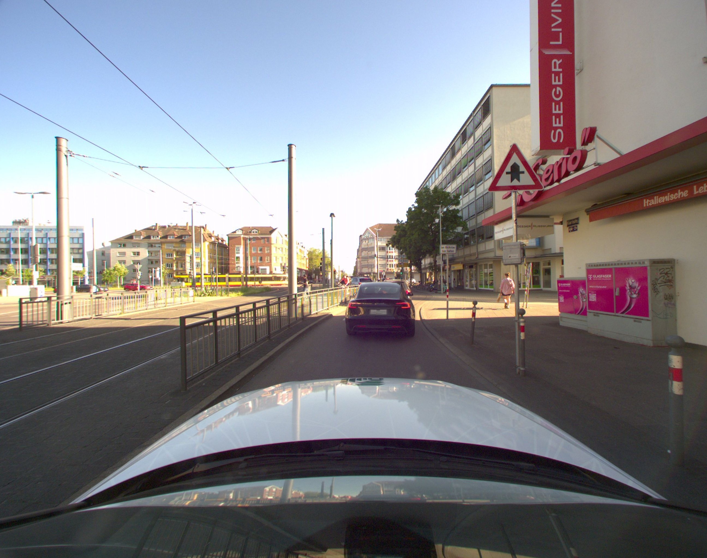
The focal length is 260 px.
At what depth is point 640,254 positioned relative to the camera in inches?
230

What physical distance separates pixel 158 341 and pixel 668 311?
1095 cm

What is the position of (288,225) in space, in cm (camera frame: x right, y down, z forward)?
(-262, -194, 997)

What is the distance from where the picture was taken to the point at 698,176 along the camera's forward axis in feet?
14.8

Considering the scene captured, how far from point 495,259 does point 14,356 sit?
28426 mm

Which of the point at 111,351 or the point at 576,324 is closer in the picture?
the point at 111,351

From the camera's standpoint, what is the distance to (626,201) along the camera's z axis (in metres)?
5.75

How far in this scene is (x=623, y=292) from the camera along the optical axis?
5748mm

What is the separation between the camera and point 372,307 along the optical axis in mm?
6519

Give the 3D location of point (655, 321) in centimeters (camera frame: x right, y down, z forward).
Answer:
(589, 87, 526)

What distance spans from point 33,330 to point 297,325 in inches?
311

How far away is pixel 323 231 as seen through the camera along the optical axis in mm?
26301

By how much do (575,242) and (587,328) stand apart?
250 centimetres

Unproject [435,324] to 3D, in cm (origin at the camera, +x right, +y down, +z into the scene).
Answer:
(249, 149, 852)

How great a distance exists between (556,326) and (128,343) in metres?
11.1

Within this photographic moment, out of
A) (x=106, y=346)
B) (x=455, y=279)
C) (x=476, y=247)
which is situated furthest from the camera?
(x=455, y=279)

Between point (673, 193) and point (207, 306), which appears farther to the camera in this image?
point (207, 306)

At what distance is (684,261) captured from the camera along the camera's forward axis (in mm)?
5072

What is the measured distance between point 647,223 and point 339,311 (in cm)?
968

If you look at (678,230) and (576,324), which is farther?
(576,324)

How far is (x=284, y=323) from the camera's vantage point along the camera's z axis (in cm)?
745

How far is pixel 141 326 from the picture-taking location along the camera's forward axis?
27.6 ft

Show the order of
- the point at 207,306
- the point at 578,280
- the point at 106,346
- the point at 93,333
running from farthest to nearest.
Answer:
the point at 207,306
the point at 93,333
the point at 578,280
the point at 106,346
